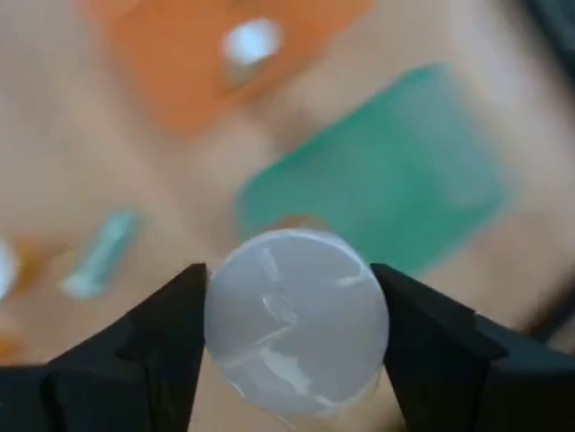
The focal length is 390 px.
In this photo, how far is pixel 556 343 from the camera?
39.3 cm

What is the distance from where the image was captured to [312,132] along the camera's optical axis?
1.115ft

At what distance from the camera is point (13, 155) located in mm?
274

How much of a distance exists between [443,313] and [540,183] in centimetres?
39.7

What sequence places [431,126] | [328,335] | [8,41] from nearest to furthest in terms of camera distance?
[328,335], [8,41], [431,126]

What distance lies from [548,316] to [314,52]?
0.337 meters

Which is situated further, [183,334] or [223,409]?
[223,409]

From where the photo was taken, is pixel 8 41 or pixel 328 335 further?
pixel 8 41

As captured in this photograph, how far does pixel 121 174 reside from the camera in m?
0.295

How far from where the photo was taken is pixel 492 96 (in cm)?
39.3

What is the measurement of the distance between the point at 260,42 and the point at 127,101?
11.7 centimetres

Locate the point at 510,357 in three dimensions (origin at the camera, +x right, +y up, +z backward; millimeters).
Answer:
(35, -22, -63)

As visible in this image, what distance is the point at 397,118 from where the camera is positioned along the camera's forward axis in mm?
363

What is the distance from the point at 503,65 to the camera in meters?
0.398

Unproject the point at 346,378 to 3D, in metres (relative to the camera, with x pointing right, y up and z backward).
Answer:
(0.014, -0.039, -0.094)

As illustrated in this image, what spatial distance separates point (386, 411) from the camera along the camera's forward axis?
1.142 ft

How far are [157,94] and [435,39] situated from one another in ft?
0.865

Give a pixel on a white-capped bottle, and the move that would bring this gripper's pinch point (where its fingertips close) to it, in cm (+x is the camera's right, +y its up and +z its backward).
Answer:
[297, 327], offset (0.0, -0.8, 1.5)
